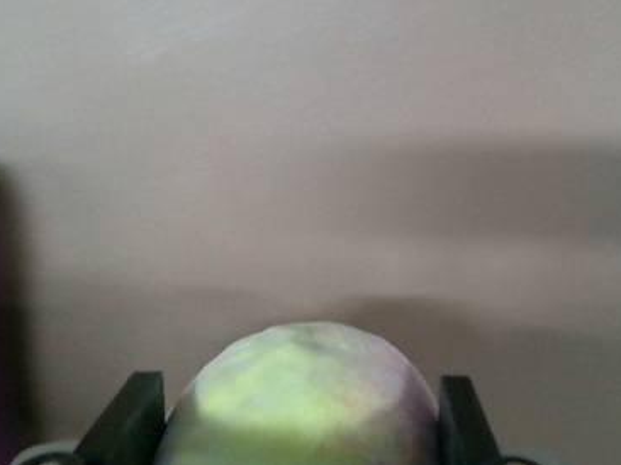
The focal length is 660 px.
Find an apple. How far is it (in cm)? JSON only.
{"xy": [297, 460], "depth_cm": 12.2}
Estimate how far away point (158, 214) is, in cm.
21.9
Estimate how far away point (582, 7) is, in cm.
19.6
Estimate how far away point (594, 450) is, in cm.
21.2
